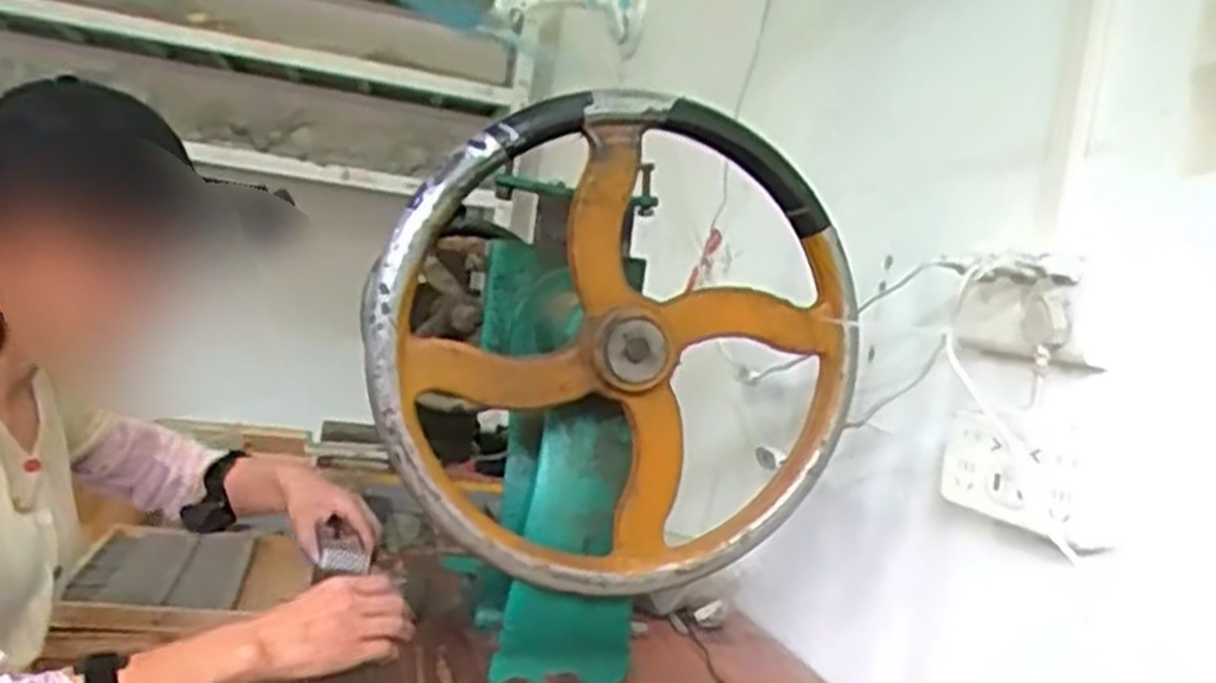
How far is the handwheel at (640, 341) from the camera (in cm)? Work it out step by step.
Edge pixels: (609, 88), (609, 597)
Real span ≈ 39.5 cm
Span in pixels = 597 - 88 = 509 px
Focal length ≈ 990 px
Distance from the camera = focal length * real span / span in pixels = 990 * 39.5 / 509 = 76.8 cm
